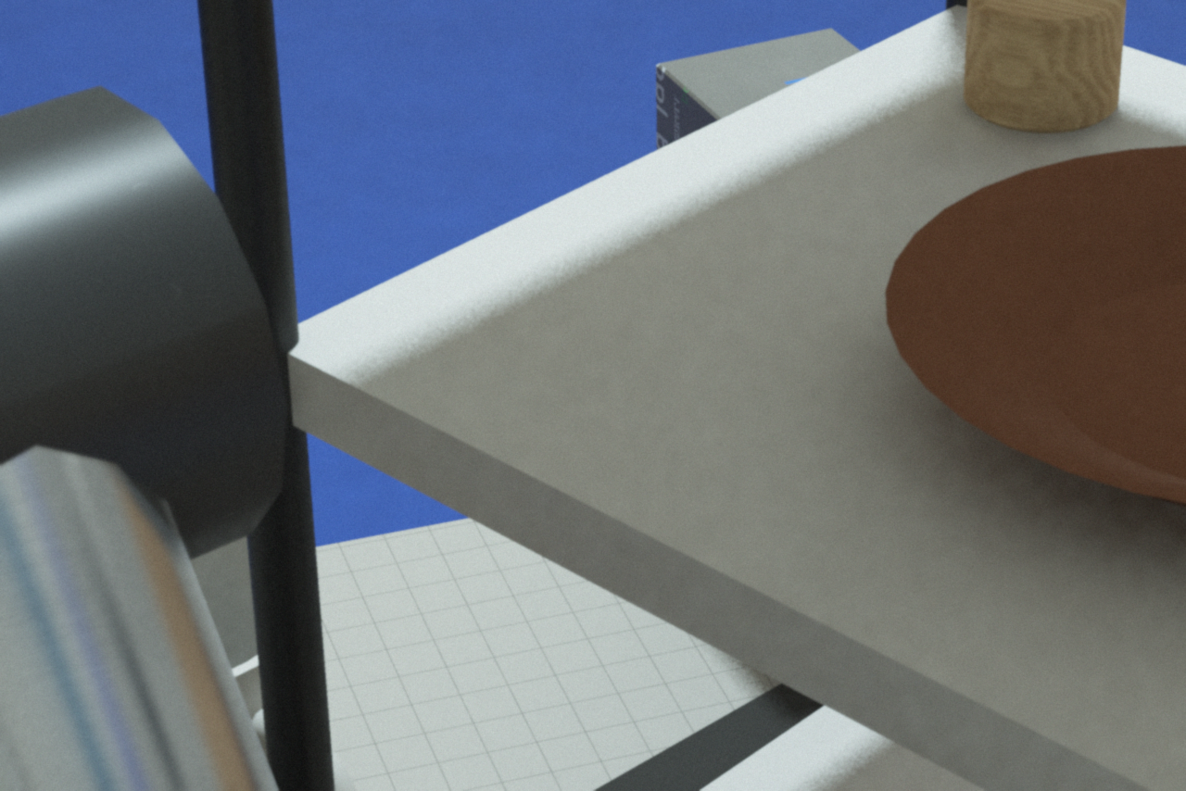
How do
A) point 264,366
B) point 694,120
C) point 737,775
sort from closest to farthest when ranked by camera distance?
point 264,366, point 737,775, point 694,120

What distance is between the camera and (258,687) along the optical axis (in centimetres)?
74.5

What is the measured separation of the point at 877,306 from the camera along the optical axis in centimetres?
64.3

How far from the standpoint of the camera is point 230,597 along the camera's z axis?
31.76 inches

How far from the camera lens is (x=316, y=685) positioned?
675 mm

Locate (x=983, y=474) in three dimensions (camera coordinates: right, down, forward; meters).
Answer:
(0.075, 0.015, 0.586)

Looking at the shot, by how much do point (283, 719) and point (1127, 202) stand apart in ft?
0.71

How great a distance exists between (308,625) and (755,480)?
127 millimetres

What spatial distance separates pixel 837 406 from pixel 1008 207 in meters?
0.07

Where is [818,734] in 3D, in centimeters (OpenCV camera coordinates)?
(6.2, 9.2, 83.7)

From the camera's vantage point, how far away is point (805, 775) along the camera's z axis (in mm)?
821

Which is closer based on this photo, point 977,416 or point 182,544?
point 182,544

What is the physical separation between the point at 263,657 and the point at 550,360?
0.10m

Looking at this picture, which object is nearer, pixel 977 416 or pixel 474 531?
pixel 977 416

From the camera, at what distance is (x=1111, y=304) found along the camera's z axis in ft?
2.08

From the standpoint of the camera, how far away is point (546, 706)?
0.88 m

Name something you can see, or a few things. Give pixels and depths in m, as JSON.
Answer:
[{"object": "cylinder", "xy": [1043, 62], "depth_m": 0.702}]

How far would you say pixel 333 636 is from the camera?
0.92 meters
